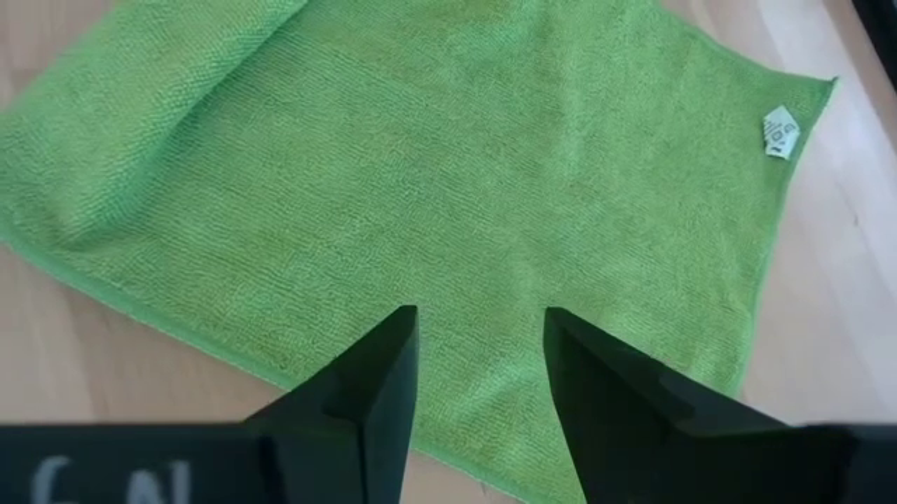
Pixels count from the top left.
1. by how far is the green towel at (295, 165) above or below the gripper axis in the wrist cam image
Measured in the wrist cam image, the green towel's vertical distance from the end effector's aim line is 2.0 cm up.
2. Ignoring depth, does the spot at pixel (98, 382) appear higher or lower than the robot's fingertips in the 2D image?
The spot at pixel (98, 382) is lower in the 2D image.
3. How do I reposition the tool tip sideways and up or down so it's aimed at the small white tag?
Before approaching the small white tag, the arm must first move 20.4 cm to the right and 2.8 cm up.
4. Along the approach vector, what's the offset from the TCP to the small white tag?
Measured along the approach axis, the fingertips are short of the small white tag by 20.6 cm.
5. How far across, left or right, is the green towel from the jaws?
Centering the tool tip on the green towel calls for a sideways translation of 7.8 cm to the left.
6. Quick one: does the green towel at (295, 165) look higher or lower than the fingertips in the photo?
The green towel at (295, 165) is higher in the photo.
